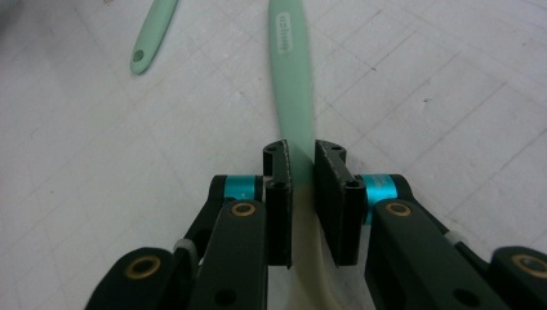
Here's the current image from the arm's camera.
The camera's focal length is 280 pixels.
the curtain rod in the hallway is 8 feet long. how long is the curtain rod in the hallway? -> the curtain rod in the hallway is 8 feet long.
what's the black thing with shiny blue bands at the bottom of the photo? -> a gripper
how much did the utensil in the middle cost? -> can't tell from the photo
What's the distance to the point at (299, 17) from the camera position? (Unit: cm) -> 13.7 centimeters
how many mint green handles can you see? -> there are two mint green handles.
